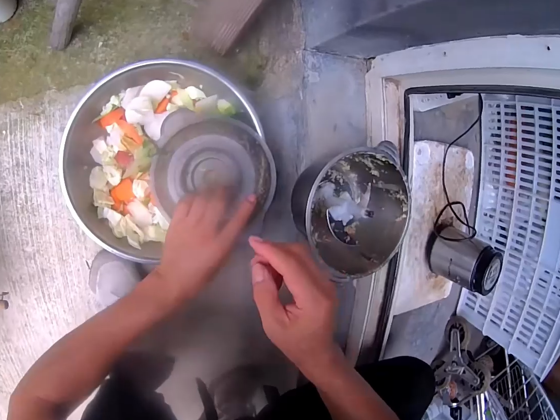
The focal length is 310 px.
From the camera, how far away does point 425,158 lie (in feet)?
1.667

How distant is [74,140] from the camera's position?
34.4 centimetres

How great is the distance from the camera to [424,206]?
52.9 centimetres

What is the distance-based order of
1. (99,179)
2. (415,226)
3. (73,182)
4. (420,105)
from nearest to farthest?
(73,182), (99,179), (420,105), (415,226)

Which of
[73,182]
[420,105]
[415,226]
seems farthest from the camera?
[415,226]

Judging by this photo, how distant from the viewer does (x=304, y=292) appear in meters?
0.259

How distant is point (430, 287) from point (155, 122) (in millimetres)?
609

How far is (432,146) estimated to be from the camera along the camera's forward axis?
20.00 inches

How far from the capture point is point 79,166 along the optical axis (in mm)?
375

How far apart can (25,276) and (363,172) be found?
23.84 inches

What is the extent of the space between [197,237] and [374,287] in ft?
1.116

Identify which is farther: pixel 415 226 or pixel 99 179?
pixel 415 226

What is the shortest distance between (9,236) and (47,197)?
0.341 feet

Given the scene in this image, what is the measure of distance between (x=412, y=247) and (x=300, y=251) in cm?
35.0

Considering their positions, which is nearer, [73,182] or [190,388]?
[73,182]

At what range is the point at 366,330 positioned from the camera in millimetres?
558

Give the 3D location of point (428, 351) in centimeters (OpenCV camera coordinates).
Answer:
(41.9, 36.1, 71.8)

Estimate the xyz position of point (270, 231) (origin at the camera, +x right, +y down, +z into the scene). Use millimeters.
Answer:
(-16, 34, 505)

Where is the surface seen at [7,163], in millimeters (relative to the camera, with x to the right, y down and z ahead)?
(-429, -92, 357)

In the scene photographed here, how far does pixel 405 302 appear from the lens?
1.902 ft

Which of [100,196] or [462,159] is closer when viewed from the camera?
[100,196]

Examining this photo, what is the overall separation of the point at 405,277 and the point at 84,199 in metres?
0.564

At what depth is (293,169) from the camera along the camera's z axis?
0.500 meters
